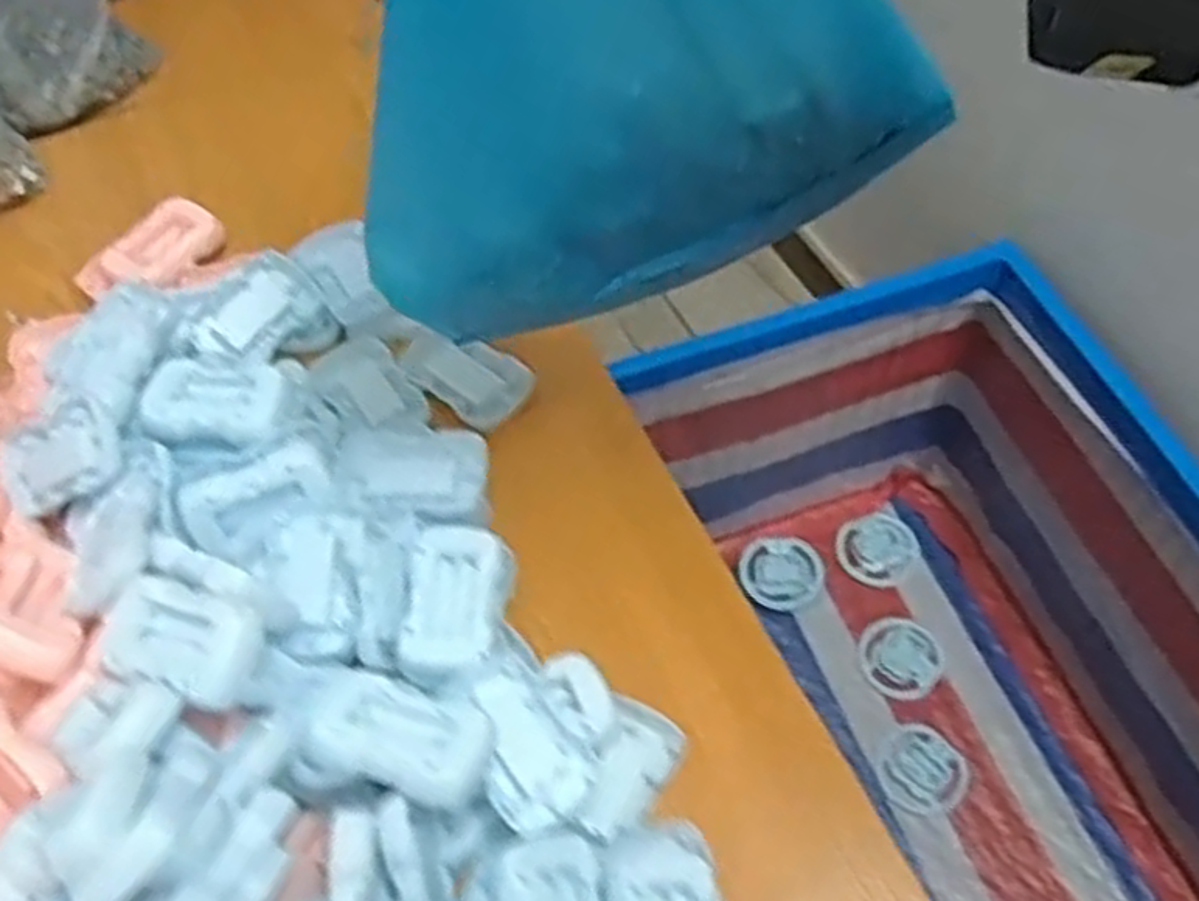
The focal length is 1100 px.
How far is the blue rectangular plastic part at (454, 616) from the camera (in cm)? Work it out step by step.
Endpoints: (462, 525), (437, 687)
True size ≈ 9.2 cm
Apparent size = sqrt((462 - 437)^2 + (687 - 525)^2) = 164 px
Distance from the camera = focal length * true size / apparent size = 1100 * 9.2 / 164 = 61.7 cm
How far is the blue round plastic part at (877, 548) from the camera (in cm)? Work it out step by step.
Endpoints: (835, 549), (920, 549)
True size ≈ 11.4 cm
Apparent size = 920 - 835 = 85 px
Distance from the camera = focal length * true size / apparent size = 1100 * 11.4 / 85 = 147.5 cm
